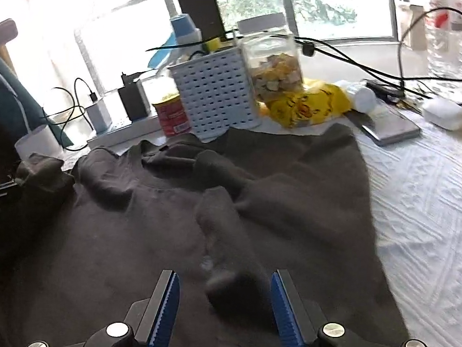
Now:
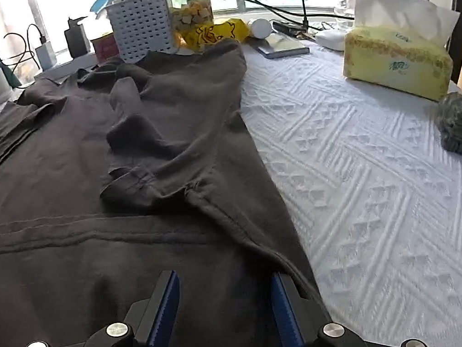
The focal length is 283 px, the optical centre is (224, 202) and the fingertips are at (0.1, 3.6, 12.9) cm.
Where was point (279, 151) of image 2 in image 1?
[428, 327]
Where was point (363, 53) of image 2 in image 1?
out of view
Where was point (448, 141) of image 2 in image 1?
out of view
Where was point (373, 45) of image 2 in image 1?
out of view
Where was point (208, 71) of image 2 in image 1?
[324, 183]
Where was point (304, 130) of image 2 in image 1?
[451, 289]
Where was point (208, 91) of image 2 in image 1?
[334, 226]
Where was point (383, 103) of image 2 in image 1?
out of view
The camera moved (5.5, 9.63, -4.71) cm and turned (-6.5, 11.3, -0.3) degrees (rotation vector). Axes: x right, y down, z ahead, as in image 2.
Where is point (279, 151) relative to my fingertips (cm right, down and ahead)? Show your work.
In image 1: (428, 327)
Lens distortion: too large to triangulate
Depth ≈ 19.9 cm
Right of the camera ≈ 4.0 cm
Down from the camera ≈ -3.7 cm
From the fingertips = (right, down, depth) − fingertips = (4.0, -3.7, 19.9) − (0.1, 3.6, 12.9) = (3.9, -7.3, 7.0) cm
Between the fingers? no
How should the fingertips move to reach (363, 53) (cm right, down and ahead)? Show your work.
In image 1: out of view, so can't triangulate
Depth ≈ 23.1 cm
Right of the camera ≈ 14.1 cm
Down from the camera ≈ -15.1 cm
From the fingertips = (right, down, depth) − fingertips = (14.1, -15.1, 23.1) − (0.1, 3.6, 12.9) = (14.0, -18.7, 10.2) cm
Between the fingers? no
